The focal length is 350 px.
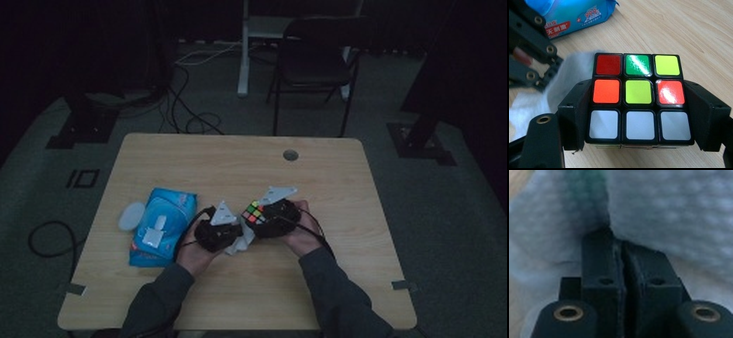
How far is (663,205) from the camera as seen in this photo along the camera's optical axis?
7.5cm

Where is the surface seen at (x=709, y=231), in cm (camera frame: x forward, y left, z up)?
(8.0, -2.0, 0.5)

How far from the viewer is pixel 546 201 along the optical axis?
0.080m

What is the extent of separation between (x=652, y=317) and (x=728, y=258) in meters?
0.024

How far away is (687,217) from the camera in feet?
0.250

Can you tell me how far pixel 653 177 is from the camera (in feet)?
0.234

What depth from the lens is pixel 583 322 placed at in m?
0.064

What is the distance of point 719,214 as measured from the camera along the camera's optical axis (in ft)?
0.257

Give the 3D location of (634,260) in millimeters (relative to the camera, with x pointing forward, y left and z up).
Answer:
(81, -3, -1)

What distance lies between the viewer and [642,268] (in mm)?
77

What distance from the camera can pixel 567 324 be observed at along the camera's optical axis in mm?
64

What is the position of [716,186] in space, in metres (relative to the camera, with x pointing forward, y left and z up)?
(0.070, -0.018, 0.013)

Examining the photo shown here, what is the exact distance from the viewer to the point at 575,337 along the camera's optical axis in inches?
2.38
